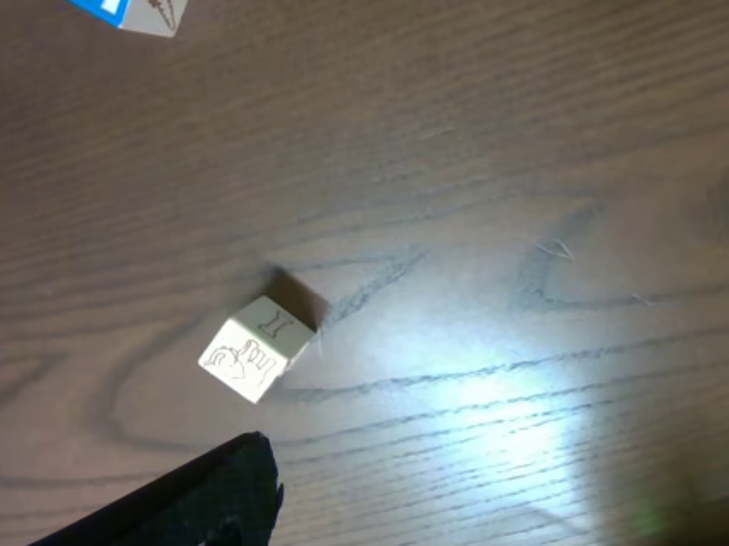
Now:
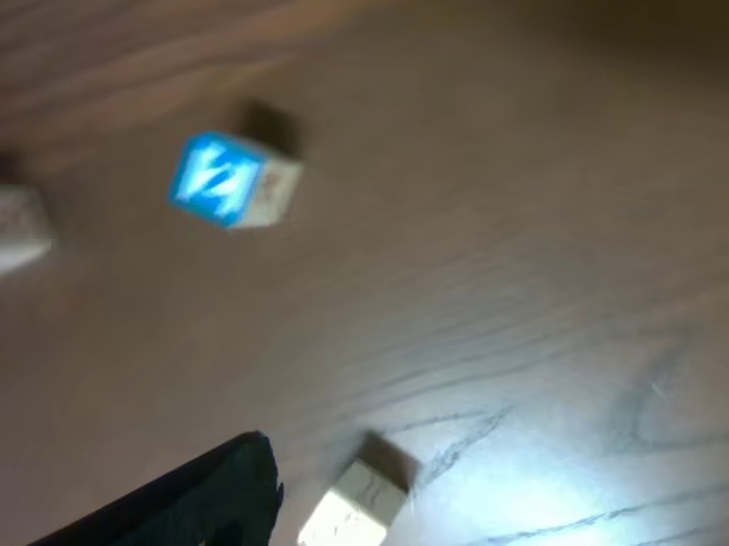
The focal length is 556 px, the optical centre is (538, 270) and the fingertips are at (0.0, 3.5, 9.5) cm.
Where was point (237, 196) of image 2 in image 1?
out of view
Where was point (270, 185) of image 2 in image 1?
out of view
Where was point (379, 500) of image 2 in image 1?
[283, 333]
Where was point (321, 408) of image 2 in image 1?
[228, 241]
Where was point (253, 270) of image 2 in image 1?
[153, 84]
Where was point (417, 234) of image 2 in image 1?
[330, 64]
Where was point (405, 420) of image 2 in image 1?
[314, 260]
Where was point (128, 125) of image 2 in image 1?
out of view
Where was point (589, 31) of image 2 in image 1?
out of view
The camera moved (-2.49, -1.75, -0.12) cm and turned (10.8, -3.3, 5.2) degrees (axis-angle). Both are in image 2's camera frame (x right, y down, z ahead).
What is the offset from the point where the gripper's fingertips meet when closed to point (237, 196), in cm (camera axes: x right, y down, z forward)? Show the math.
Match in image 1: out of view, so can't triangulate
Depth by eye ≈ 22.1 cm
Right of the camera = (x − centre x) × depth / focal length = (237 − 538) × 22.1 / 556 = -12.0 cm
Down from the camera = (y − centre y) × depth / focal length = (196 − 270) × 22.1 / 556 = -2.9 cm
Offset = (right, down, depth) − fingertips = (-12.0, -2.9, 22.1) − (0.0, 3.5, 9.5) = (-12.0, -6.4, 12.6) cm
Between the fingers? no
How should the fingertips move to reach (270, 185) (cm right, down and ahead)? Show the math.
Match in image 1: out of view, so can't triangulate
Depth by eye ≈ 23.3 cm
Right of the camera = (x − centre x) × depth / focal length = (270 − 538) × 23.3 / 556 = -11.2 cm
Down from the camera = (y − centre y) × depth / focal length = (185 − 270) × 23.3 / 556 = -3.6 cm
Offset = (right, down, depth) − fingertips = (-11.2, -3.6, 23.3) − (0.0, 3.5, 9.5) = (-11.2, -7.1, 13.8) cm
Between the fingers? no
